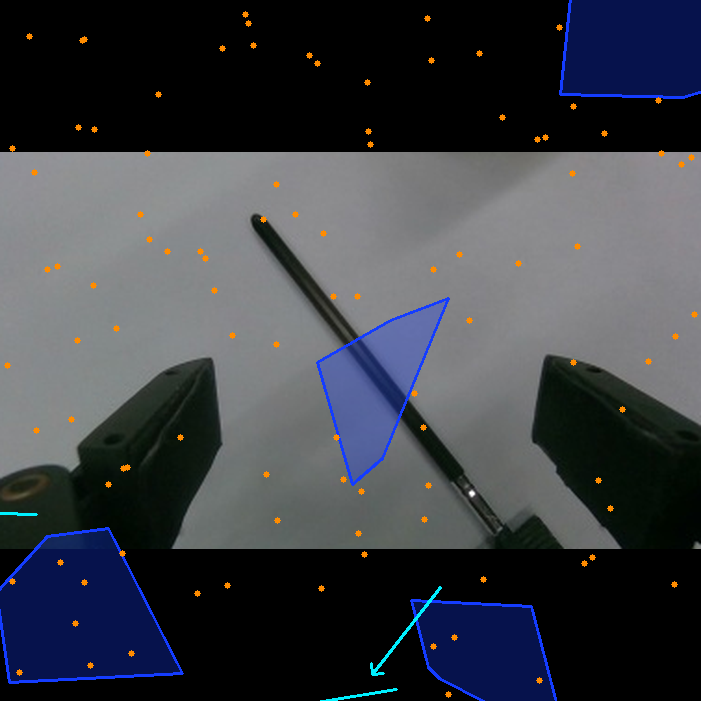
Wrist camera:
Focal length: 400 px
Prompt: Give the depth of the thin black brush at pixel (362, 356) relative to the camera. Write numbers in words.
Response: fourteen centimetres

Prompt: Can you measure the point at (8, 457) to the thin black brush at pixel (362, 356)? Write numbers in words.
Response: thirteen centimetres

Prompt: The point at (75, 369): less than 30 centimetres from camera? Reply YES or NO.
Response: YES

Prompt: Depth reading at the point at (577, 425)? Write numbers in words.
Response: nine centimetres

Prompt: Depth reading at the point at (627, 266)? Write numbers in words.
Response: fifteen centimetres

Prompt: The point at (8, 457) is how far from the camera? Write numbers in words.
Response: thirteen centimetres

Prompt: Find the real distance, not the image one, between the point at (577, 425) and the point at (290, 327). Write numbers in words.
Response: nine centimetres

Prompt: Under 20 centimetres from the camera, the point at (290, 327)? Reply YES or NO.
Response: YES

